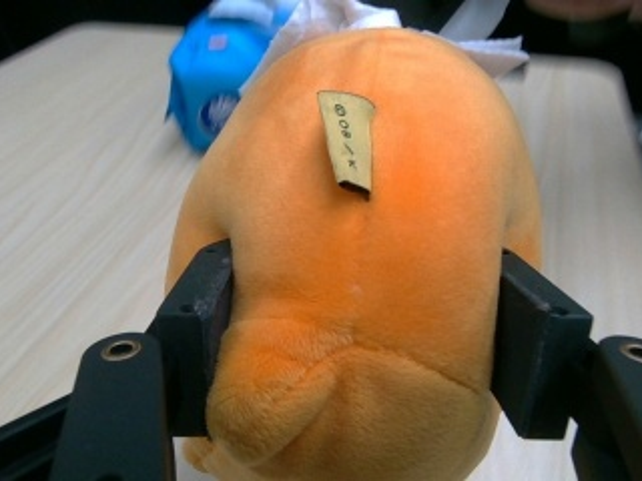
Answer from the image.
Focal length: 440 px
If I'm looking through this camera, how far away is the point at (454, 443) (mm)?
The camera is 75 mm from the point at (454, 443).
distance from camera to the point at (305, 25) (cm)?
That's 12.9 cm.
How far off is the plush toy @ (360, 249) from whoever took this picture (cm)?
That's 7.5 cm.
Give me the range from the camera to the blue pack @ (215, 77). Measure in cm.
I'd estimate 27.6 cm.
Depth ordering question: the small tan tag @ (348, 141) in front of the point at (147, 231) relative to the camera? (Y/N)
Y.
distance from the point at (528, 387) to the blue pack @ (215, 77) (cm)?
Roughly 26.1 cm in a straight line.
